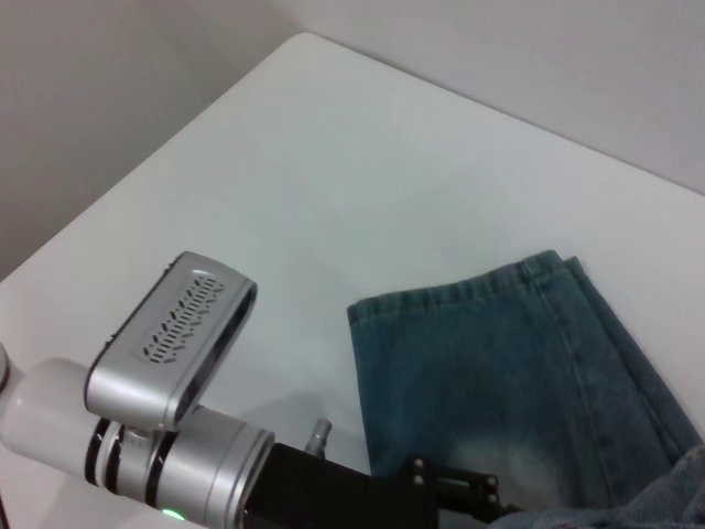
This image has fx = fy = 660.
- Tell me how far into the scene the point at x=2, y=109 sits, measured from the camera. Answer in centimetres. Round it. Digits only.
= 92
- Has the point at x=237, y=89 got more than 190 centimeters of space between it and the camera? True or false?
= false
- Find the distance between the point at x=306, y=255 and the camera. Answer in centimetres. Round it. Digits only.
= 63
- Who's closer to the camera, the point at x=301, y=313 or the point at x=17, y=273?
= point at x=301, y=313
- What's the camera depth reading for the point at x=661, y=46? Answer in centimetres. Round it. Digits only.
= 40
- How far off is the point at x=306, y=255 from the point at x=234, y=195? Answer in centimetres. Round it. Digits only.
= 15
